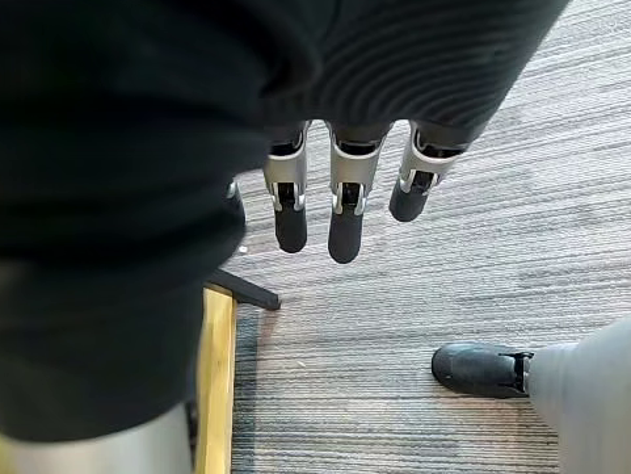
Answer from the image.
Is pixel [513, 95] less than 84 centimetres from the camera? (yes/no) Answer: yes
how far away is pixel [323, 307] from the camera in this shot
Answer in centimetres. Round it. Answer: 62 centimetres
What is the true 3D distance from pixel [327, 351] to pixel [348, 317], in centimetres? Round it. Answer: 6 centimetres
